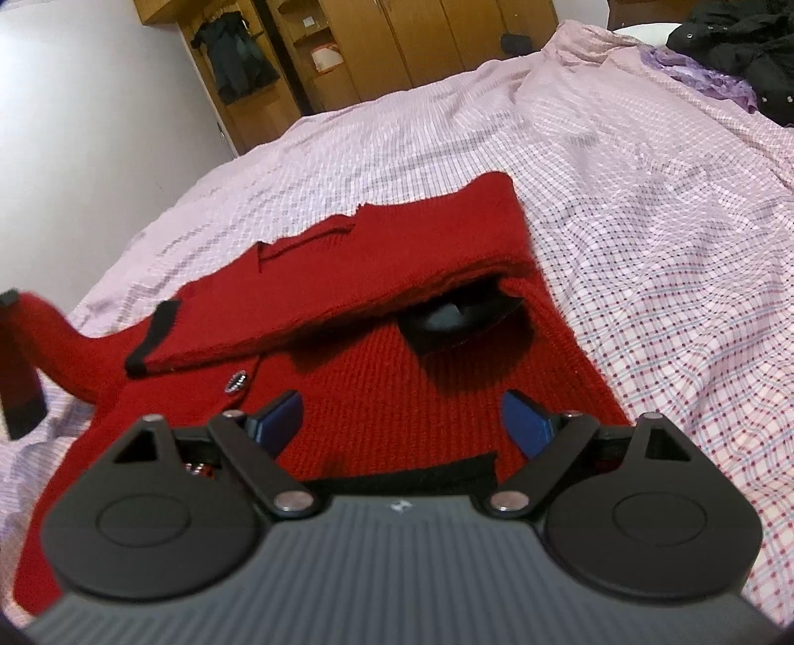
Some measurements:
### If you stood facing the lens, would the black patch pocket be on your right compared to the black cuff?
No.

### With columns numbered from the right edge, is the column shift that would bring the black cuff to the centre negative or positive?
Negative.

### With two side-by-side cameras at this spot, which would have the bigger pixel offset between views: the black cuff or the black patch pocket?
The black patch pocket.

